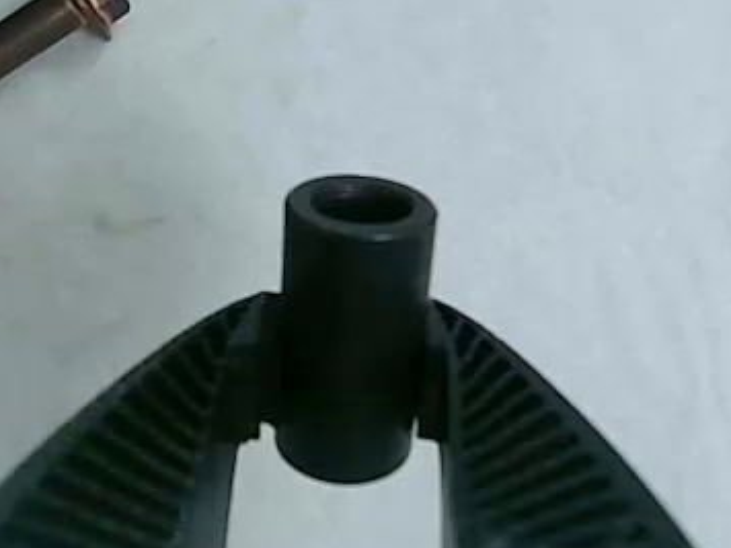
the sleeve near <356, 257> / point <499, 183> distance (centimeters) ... 9
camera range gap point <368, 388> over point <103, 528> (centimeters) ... 4
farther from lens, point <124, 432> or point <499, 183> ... point <499, 183>
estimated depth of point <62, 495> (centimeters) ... 9
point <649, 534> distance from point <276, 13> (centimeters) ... 15
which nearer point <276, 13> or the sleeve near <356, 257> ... sleeve near <356, 257>
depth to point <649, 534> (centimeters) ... 9
